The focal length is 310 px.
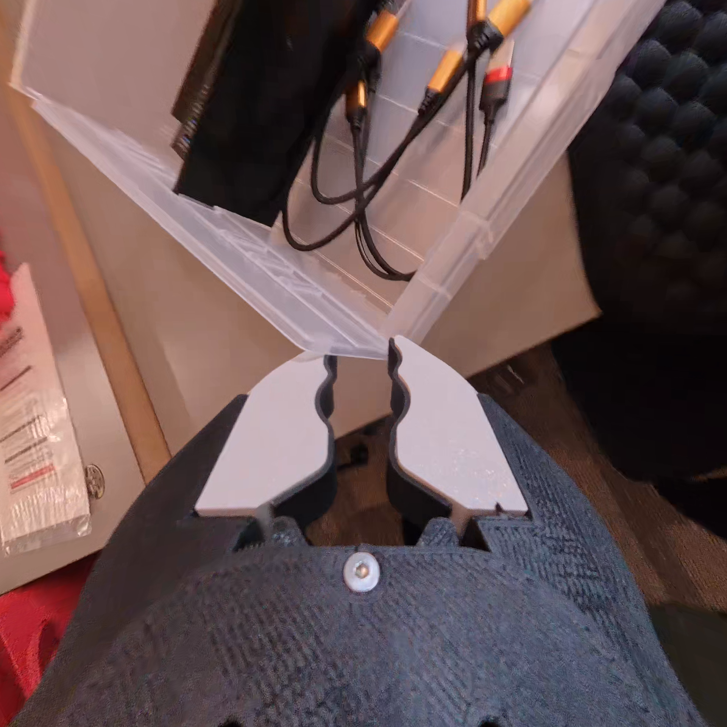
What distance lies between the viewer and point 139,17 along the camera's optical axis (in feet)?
0.682

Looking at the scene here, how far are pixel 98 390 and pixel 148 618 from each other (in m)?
0.342

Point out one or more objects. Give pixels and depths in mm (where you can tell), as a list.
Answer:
- black padded chair (649,197): 141 mm
- bin (452,255): 135 mm
- cables (359,194)

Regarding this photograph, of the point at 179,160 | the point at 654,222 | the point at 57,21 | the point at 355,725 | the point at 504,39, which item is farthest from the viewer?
the point at 179,160

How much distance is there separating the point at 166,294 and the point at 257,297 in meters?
0.233

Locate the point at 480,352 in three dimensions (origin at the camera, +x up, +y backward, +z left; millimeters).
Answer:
(7, -189, -73)

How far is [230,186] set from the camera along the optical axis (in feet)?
0.628

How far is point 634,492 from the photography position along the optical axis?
30.90 inches

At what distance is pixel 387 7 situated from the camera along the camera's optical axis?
7.10 inches

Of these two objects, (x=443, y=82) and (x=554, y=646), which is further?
(x=443, y=82)

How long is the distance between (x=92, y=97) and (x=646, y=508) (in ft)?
3.960

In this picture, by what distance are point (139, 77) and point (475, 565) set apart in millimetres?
353

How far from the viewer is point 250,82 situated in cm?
16.3

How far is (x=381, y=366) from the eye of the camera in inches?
8.43

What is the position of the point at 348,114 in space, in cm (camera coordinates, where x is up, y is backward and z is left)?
(15.9, -19.5, 0.9)

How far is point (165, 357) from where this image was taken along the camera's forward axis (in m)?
0.299

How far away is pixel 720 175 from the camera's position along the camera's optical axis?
0.131 m

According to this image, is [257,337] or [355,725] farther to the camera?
[257,337]
